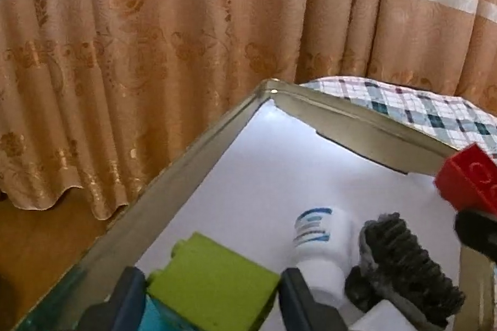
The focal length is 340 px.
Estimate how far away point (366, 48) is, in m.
0.52
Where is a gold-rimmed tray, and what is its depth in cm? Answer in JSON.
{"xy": [166, 201], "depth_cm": 19.9}
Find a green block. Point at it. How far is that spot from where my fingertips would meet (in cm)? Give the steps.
Where the fingertips would meet: at (210, 279), depth ≈ 13.1 cm
Green block: at (213, 302), depth ≈ 10.7 cm
Ahead = object depth − fingertip depth = 10.7 − 13.1 = -2.4 cm
Right of the fingertips ≈ 0.1 cm
Down from the fingertips ≈ 0.2 cm
Total distance = √(ahead² + right² + down²) = √((-2.4)² + 0.1² + 0.2²) = 2.4 cm
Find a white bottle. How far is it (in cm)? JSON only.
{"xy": [320, 250], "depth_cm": 16.2}
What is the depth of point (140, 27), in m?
0.58
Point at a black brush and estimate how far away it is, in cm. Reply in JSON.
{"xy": [408, 272], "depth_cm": 14.3}
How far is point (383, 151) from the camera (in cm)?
26.0
